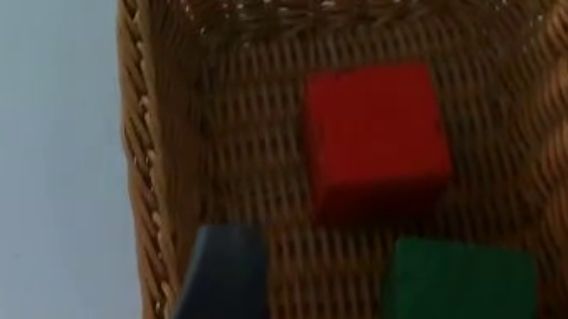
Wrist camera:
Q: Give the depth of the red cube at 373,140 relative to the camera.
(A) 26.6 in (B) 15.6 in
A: B
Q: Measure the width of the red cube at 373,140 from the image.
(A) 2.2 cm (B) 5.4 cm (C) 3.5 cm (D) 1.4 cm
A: B
